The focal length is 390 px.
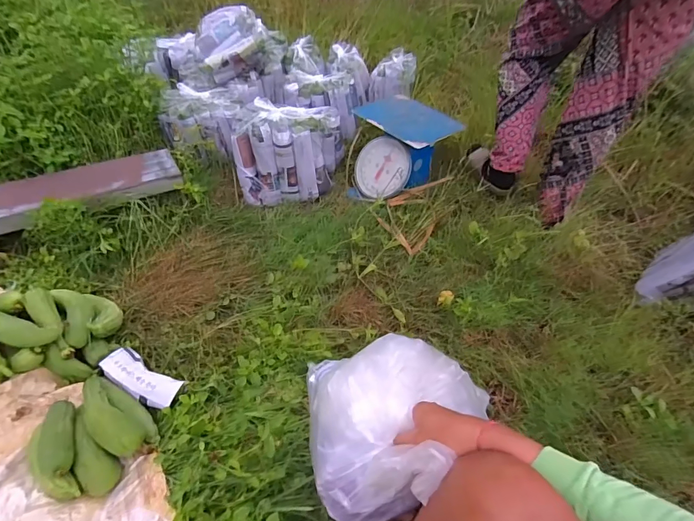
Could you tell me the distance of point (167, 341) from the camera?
0.89 meters

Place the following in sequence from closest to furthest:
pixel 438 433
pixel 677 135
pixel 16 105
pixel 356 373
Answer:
pixel 438 433 < pixel 356 373 < pixel 16 105 < pixel 677 135

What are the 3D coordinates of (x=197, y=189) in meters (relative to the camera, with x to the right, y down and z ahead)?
(-0.443, -0.210, 1.161)

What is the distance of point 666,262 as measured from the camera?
1.06m

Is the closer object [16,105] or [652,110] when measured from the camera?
[16,105]

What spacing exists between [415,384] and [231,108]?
1131 millimetres

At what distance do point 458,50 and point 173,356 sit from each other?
2.10 metres

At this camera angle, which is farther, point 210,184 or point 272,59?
point 272,59

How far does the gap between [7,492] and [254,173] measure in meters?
0.92

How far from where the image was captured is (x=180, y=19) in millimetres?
2050

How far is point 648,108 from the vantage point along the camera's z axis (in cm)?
142.0

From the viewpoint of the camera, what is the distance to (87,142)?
119.5cm

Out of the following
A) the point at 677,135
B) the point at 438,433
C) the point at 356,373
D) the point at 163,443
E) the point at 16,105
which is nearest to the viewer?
the point at 438,433

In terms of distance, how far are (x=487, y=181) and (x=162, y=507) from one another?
1.22 meters

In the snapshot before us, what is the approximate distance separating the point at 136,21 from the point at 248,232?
1132 millimetres

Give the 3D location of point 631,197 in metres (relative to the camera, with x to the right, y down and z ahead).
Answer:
(0.977, -0.216, 1.342)

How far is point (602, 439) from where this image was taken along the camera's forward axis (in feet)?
2.67

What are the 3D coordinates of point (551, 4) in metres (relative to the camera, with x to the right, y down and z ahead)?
(0.470, -0.587, 0.897)

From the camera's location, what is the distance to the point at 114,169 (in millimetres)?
1152

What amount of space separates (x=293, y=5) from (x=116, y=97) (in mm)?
1409

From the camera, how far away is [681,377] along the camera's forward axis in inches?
35.79

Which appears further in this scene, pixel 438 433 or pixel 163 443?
pixel 163 443

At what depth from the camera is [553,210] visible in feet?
3.89
